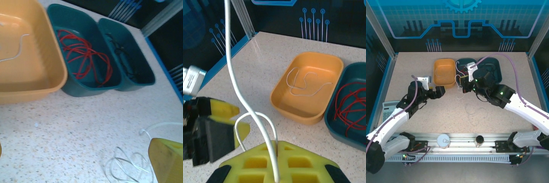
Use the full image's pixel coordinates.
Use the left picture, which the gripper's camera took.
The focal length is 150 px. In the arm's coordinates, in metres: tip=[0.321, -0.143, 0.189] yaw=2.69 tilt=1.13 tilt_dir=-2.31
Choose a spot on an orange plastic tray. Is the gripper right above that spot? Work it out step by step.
Orange plastic tray: pixel (7, 93)
Where the gripper would land: (13, 169)
Error right in the picture ≈ -0.040 m
Error up in the picture ≈ 0.085 m
Picture right, in the arm's axes = (cos(yaw), sin(yaw)) = (cos(2.69), sin(2.69)) = (-0.900, 0.436)
Picture up, in the arm's axes = (-sin(yaw), cos(yaw)) = (-0.436, -0.900)
Move = error right × picture right + error up × picture up = -0.040 × (-0.900, 0.436) + 0.085 × (-0.436, -0.900) = (-0.001, -0.094) m
Goal = tip + move = (0.321, -0.143) + (-0.001, -0.094) = (0.320, -0.237) m
Distance to move = √((-0.001)² + (-0.094)²) = 0.094 m
Lined up (within 0.02 m)? 0.094 ≥ 0.02, so no
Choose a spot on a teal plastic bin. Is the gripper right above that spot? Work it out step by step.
Teal plastic bin: pixel (77, 88)
Where the gripper would land: (13, 169)
Error right in the picture ≈ 0.083 m
Error up in the picture ≈ 0.143 m
Picture right, in the arm's axes = (cos(yaw), sin(yaw)) = (cos(2.69), sin(2.69)) = (-0.900, 0.436)
Picture up, in the arm's axes = (-sin(yaw), cos(yaw)) = (-0.436, -0.900)
Move = error right × picture right + error up × picture up = 0.083 × (-0.900, 0.436) + 0.143 × (-0.436, -0.900) = (-0.137, -0.093) m
Goal = tip + move = (0.321, -0.143) + (-0.137, -0.093) = (0.184, -0.236) m
Distance to move = √((-0.137)² + (-0.093)²) = 0.166 m
Lined up (within 0.02 m)? 0.166 ≥ 0.02, so no
